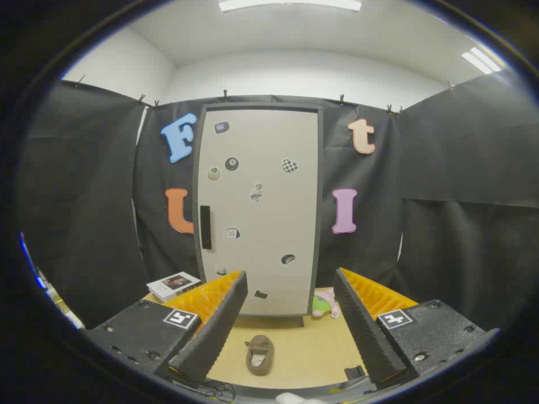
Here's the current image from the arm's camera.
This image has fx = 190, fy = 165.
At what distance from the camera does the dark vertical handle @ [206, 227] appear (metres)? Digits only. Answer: 0.525
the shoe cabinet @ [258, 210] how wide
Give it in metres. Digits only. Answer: 0.395
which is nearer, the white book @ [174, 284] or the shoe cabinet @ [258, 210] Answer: shoe cabinet
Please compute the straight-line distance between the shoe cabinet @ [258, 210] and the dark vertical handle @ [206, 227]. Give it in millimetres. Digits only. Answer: 173
